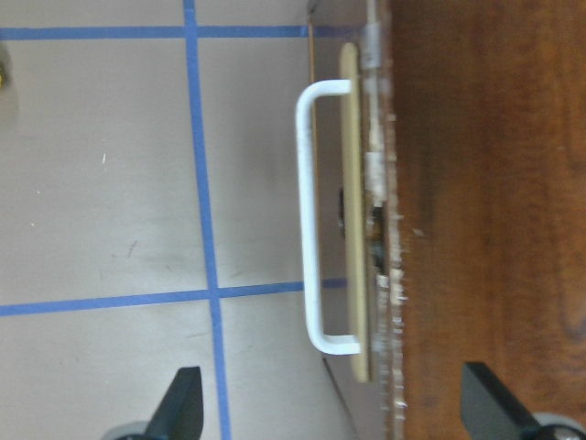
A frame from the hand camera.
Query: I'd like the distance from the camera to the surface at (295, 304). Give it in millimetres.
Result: Roughly 404 mm.
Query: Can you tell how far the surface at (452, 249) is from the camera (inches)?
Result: Approximately 9.0 in.
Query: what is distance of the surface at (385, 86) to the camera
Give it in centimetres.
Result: Maybe 20.7 cm.
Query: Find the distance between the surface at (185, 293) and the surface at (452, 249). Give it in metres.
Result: Around 0.246 m.
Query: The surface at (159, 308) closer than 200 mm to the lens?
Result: No.
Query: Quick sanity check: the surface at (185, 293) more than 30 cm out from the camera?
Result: Yes.
